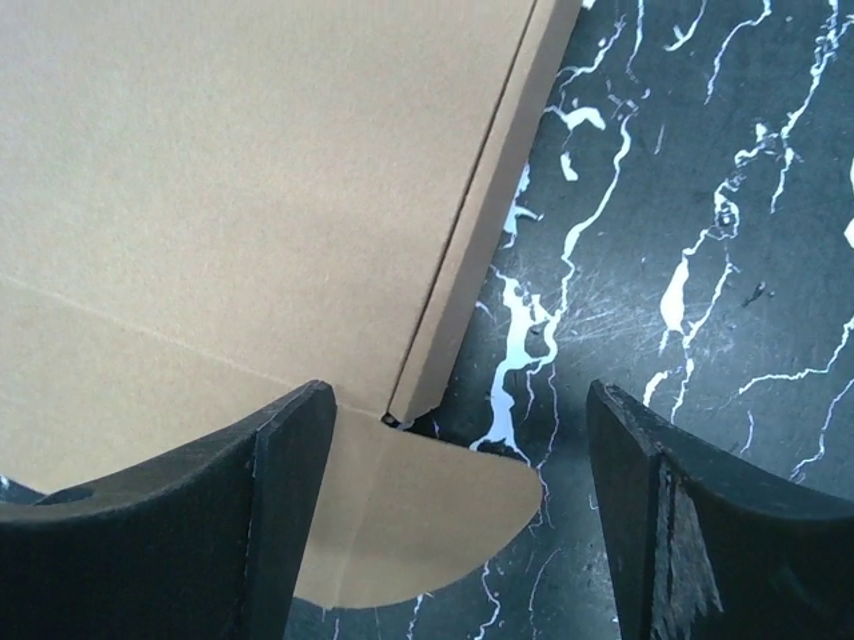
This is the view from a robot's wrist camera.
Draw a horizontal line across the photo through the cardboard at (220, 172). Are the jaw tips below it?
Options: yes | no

yes

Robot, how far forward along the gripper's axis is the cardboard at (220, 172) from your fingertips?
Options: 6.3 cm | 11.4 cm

6.3 cm

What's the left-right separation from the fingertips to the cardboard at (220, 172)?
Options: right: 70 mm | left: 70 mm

left: 70 mm

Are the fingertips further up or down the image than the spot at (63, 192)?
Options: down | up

down

